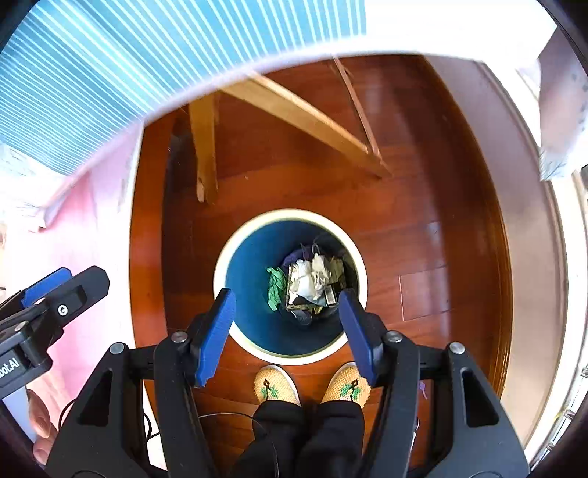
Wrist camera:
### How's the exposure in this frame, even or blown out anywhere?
The floor is well exposed, but bright areas near the top and left edges are washed out.

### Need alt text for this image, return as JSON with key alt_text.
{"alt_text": "Overhead fisheye view of a round container holding crumpled scraps on a dark reddish-brown floor, with black gripper parts and a person's feet at the bottom."}

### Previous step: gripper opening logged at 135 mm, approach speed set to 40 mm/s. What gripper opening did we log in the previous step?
135 mm

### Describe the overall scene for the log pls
A wide-angle camera looks down at a round, pale-rimmed container with crumpled scraps inside, sitting on a glossy reddish-brown floor. Black gripper parts with blue pads frame the lower half, and someone in patterned yellowish footwear stands at the bottom. Angled wooden pieces and a striped blue surface are visible toward the top.

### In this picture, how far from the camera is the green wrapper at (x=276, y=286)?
~53.6 cm.

